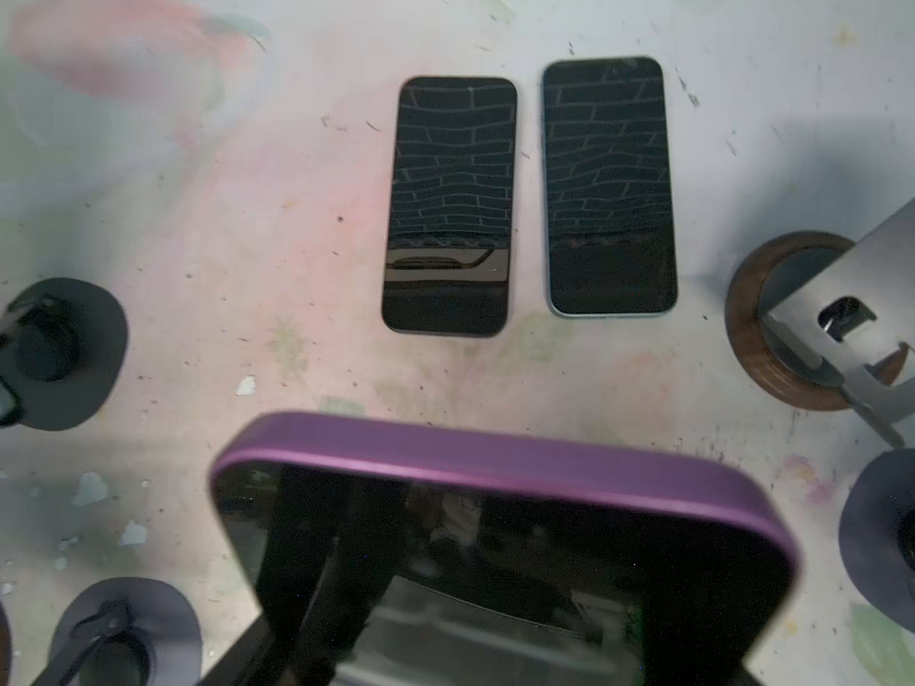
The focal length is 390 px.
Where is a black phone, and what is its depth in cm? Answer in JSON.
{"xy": [449, 208], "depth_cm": 22.5}
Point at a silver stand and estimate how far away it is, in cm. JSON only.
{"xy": [871, 268], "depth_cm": 15.6}
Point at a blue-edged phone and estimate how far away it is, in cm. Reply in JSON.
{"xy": [609, 190], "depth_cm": 22.2}
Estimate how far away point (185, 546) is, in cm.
21.0
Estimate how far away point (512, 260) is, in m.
0.226
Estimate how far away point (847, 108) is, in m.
0.234
